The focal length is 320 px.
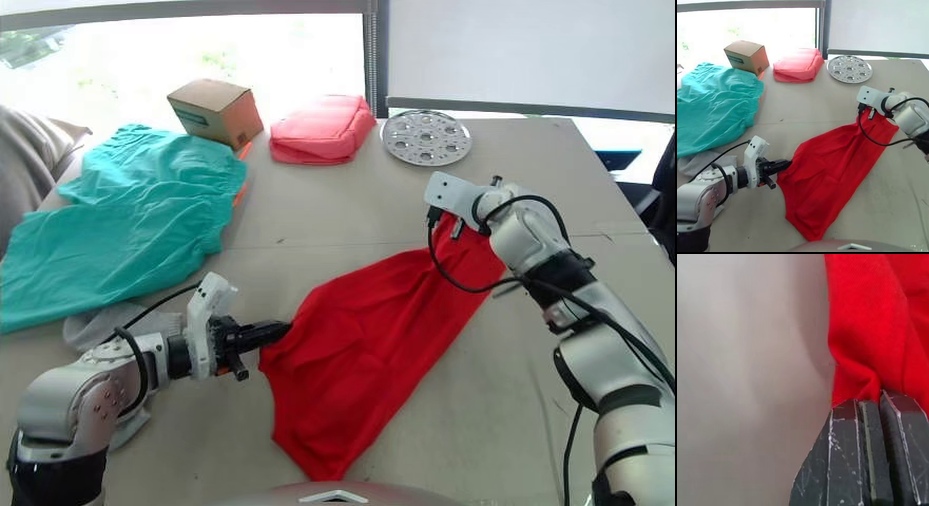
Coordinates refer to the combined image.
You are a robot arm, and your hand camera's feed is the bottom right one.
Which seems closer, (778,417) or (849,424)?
(849,424)

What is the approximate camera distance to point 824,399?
0.102 m

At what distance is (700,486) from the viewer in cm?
8.2

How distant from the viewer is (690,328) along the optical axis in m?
0.098

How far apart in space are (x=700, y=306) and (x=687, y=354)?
0.056ft

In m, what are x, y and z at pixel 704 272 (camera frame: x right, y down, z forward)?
(-0.032, -0.035, 0.108)

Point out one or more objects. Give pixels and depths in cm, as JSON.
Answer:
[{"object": "pinched cloth", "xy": [861, 379], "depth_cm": 9.2}]

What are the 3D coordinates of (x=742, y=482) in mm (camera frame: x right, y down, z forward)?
(-16, 27, 85)

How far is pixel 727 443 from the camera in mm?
89

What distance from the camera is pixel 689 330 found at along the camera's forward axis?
0.321 ft

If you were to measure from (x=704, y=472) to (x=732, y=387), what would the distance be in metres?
0.025

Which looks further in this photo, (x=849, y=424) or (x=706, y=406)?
(x=706, y=406)

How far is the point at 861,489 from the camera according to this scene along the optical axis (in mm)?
55

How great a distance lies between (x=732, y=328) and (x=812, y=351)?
26mm

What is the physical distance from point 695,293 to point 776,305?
25mm

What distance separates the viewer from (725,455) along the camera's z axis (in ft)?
0.286

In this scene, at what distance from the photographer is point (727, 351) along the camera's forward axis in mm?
99
